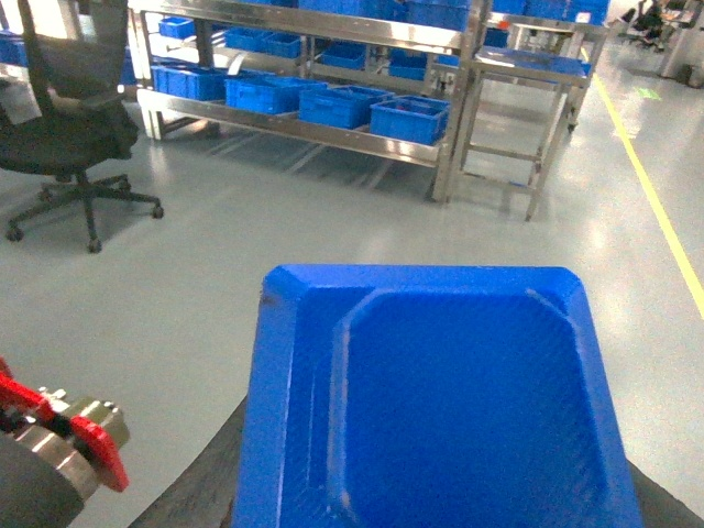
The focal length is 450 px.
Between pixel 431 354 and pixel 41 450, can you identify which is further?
pixel 41 450

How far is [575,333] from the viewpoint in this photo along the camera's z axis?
0.06 meters

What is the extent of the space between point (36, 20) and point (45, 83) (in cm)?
24.5

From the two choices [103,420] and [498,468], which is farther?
[103,420]

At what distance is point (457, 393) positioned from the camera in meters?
0.06

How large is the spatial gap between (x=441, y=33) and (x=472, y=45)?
197 mm

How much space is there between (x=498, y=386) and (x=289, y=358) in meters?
0.03

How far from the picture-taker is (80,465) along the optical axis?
39.4 centimetres

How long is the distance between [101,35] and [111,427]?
2.04 metres

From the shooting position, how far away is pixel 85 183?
202.6 cm

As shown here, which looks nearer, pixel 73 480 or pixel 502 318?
pixel 502 318

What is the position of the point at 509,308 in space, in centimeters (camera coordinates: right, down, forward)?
(2.1, 0.5, 6.4)

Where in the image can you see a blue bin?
(440, 408)

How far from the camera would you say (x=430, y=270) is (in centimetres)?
6.7

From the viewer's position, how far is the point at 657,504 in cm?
6.5

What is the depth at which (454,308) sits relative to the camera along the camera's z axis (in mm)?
63

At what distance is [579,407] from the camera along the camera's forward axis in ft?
0.20

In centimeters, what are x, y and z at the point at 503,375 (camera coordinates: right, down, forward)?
(2.0, 1.5, 6.4)
